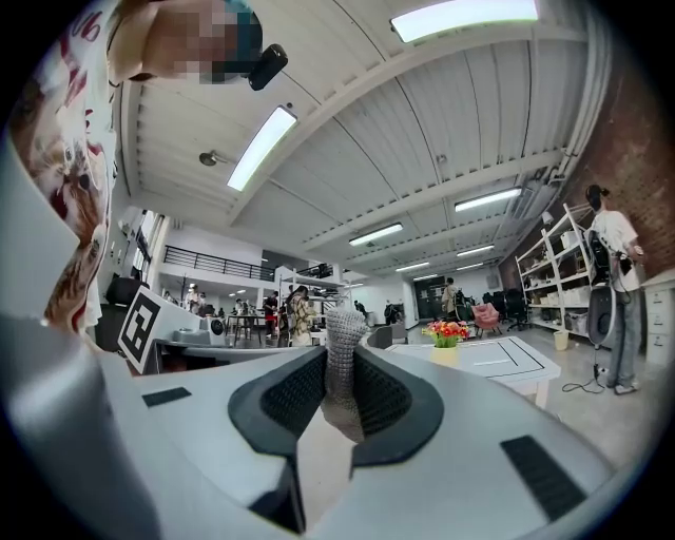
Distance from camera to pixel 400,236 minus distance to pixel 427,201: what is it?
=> About 1.75 m further away.
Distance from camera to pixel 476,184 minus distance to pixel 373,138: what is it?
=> About 0.32 m further away.
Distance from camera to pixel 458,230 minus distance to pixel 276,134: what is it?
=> About 2.48 m further away.
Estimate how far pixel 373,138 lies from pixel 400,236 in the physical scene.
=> It's about 2.98 m.
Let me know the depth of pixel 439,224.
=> Around 3.52 m.
